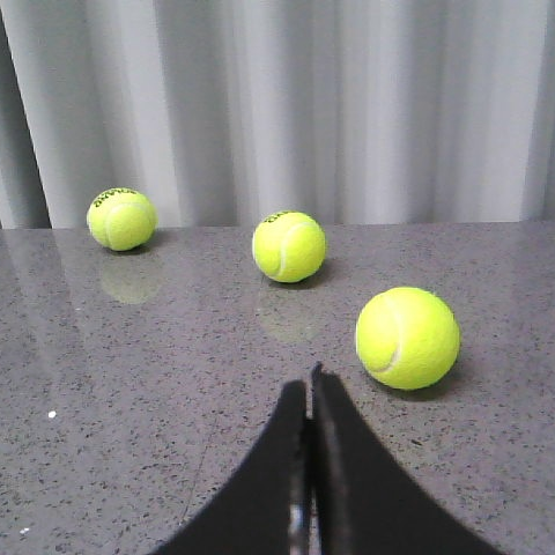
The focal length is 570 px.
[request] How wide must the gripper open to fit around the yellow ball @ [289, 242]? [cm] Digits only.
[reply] 6.7
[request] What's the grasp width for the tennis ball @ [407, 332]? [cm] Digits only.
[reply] 6.6
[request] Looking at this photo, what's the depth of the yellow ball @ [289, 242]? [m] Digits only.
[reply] 0.502
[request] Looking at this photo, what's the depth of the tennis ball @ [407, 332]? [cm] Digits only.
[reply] 35.1
